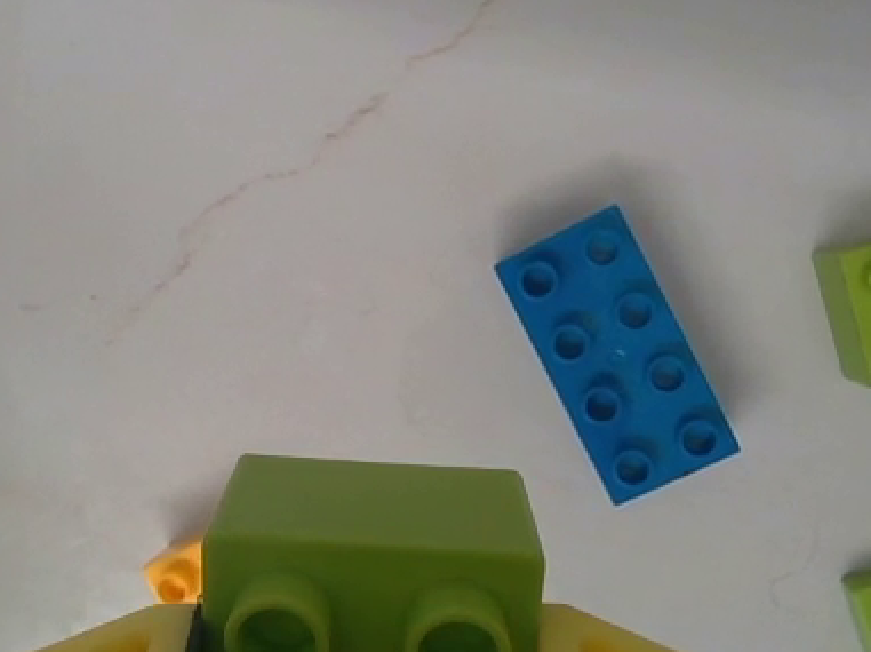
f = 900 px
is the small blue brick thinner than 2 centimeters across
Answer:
nope
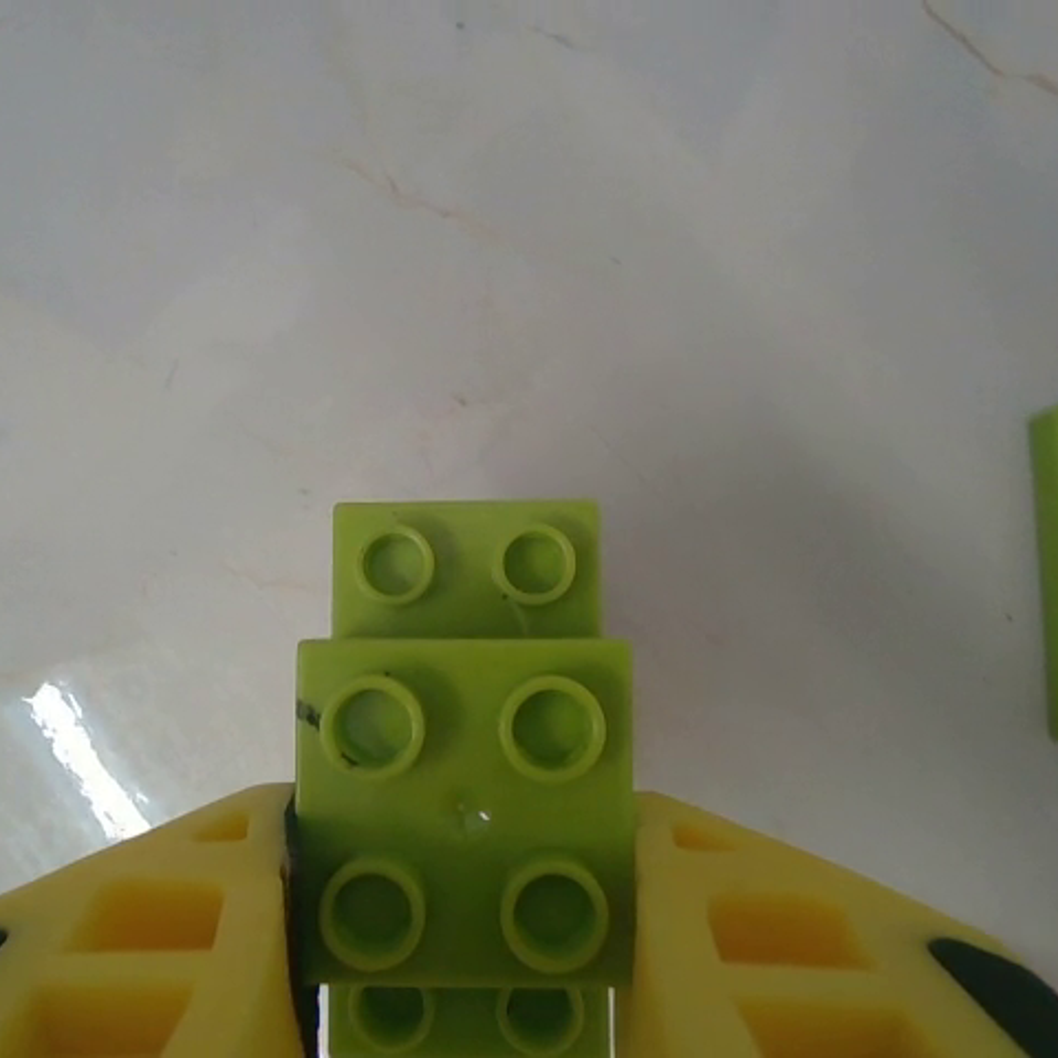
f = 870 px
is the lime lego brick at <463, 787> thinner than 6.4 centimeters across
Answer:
yep
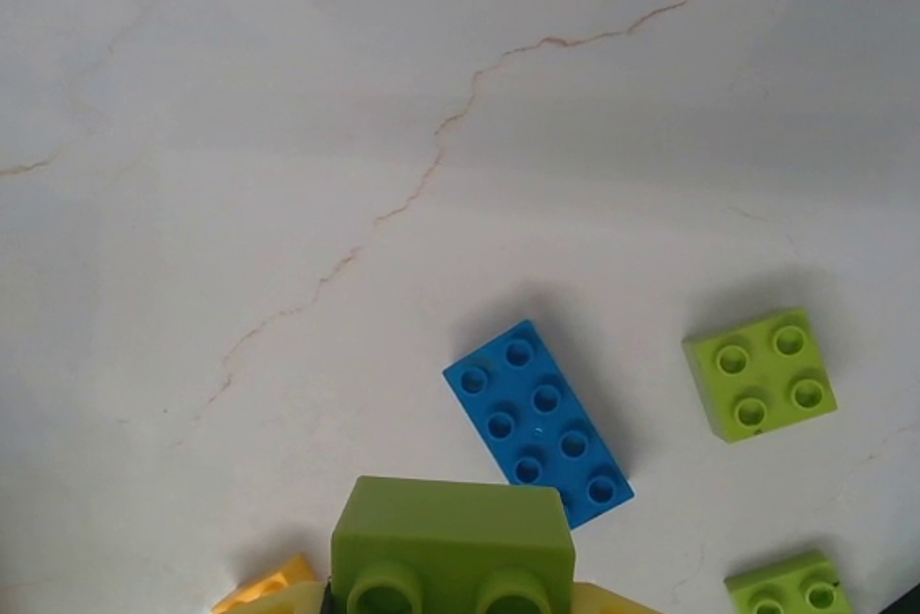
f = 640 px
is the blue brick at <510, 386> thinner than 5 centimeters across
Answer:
yep
